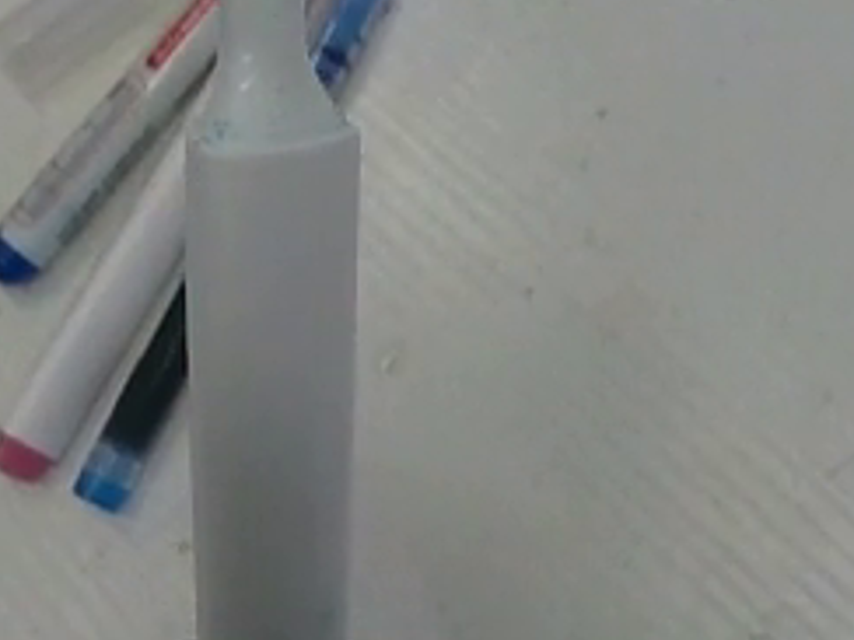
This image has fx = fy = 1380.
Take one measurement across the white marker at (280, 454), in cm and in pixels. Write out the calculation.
True span ≈ 1.2 cm
Edge pixels: (194, 454), (351, 454)
Span in the image = 351 - 194 = 157 px
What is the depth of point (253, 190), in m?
0.09
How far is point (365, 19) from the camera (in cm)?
24.8
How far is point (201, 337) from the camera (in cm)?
9.9
